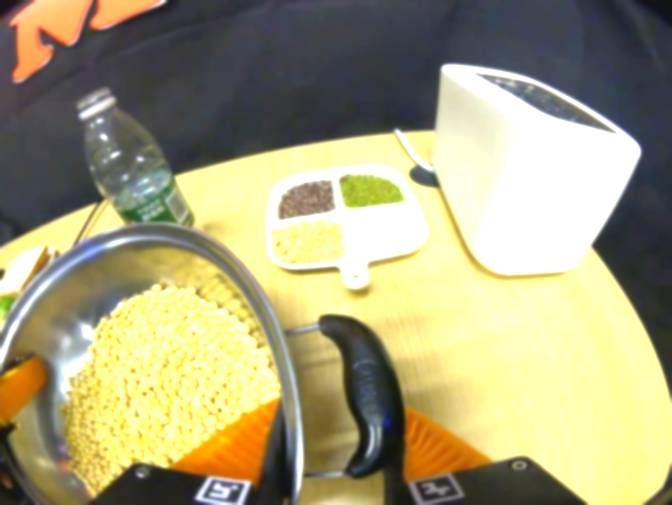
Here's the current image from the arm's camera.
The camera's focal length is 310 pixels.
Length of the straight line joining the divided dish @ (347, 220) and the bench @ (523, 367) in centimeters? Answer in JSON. {"answer_cm": 20.4}
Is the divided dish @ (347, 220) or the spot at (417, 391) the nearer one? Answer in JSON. {"answer": "spot at (417, 391)"}
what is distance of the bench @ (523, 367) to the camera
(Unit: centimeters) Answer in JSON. {"answer_cm": 17.4}
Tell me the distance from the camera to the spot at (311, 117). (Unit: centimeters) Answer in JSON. {"answer_cm": 44.9}
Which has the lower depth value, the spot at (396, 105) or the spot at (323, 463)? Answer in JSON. {"answer": "spot at (323, 463)"}
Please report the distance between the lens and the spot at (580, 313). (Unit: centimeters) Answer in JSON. {"answer_cm": 19.5}
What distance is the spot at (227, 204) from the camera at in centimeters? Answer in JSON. {"answer_cm": 35.7}
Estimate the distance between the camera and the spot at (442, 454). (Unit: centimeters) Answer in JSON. {"answer_cm": 7.9}
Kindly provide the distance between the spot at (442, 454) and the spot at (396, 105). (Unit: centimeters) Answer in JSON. {"answer_cm": 51.3}
